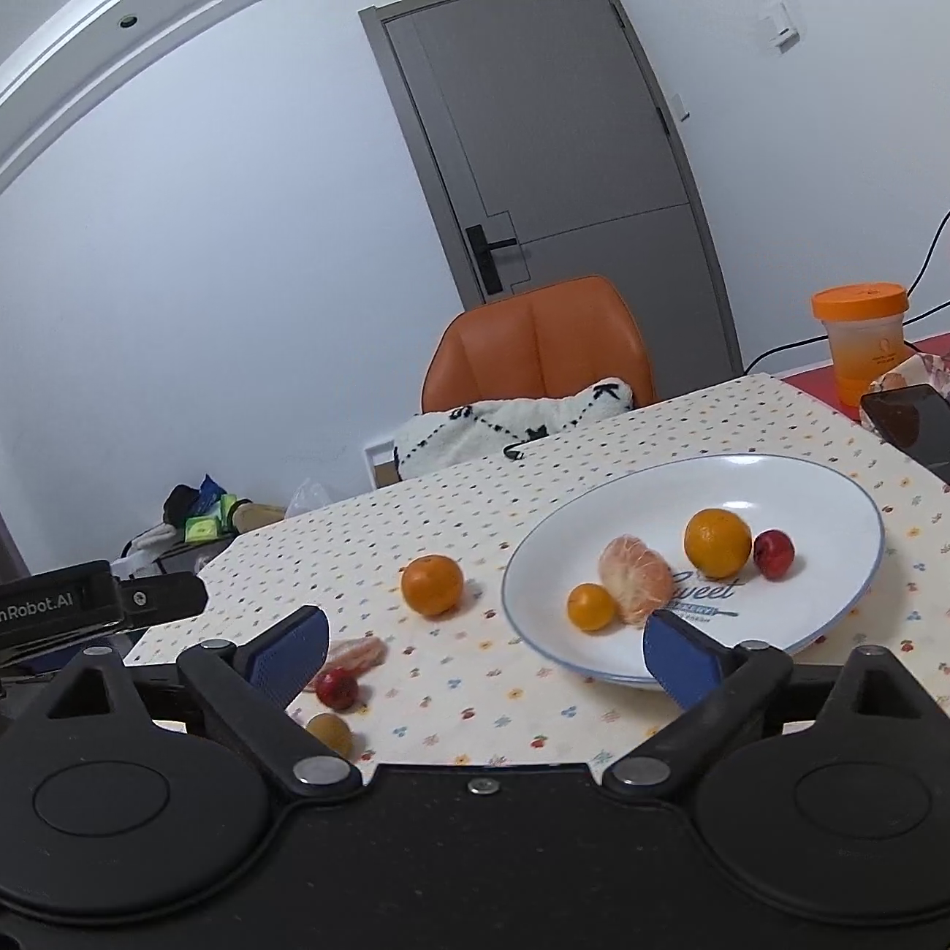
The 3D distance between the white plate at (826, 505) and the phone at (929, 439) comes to 14.1 cm.
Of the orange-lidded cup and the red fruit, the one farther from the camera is the orange-lidded cup.
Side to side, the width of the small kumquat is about 2.5 cm.
